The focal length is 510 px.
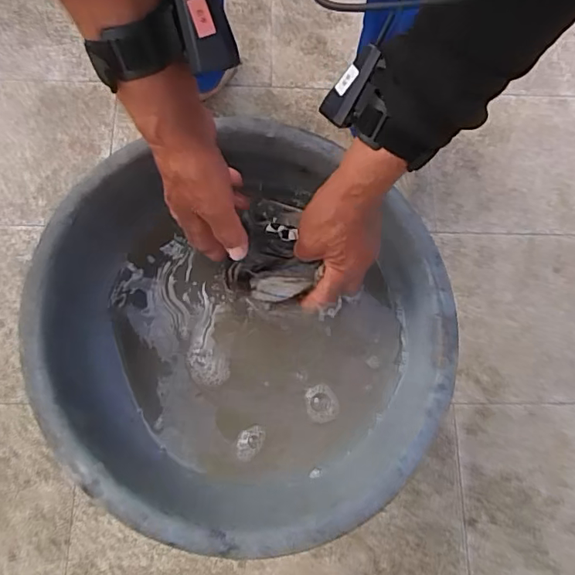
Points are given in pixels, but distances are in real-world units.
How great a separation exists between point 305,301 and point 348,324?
5.0 centimetres

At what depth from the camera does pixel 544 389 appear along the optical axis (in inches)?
34.10

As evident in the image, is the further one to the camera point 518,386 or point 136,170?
point 518,386

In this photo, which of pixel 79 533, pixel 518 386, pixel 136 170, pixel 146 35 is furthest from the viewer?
pixel 518 386

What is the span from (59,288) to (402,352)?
328 mm

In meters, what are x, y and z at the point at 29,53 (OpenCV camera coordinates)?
(-0.495, -0.450, 0.943)

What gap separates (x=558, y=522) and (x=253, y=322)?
64.0cm

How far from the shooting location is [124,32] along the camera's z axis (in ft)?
1.064

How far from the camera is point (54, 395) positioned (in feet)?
1.319

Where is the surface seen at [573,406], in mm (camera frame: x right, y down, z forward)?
(469, 192, 866)

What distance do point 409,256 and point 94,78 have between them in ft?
2.440

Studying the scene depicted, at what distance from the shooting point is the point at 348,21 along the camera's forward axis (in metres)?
0.999

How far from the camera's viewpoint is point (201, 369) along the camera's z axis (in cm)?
50.7

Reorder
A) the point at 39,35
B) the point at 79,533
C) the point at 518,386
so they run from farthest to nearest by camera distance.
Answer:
the point at 39,35
the point at 518,386
the point at 79,533

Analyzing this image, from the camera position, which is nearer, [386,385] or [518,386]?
[386,385]

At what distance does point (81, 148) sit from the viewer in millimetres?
908

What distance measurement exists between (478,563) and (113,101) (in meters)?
0.987

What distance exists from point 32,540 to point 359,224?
2.243ft

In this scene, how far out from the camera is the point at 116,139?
918 millimetres

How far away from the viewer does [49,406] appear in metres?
0.396

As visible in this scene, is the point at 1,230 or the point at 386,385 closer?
the point at 386,385

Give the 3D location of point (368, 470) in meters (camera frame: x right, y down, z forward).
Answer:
(0.070, 0.159, 0.464)

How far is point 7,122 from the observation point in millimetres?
904
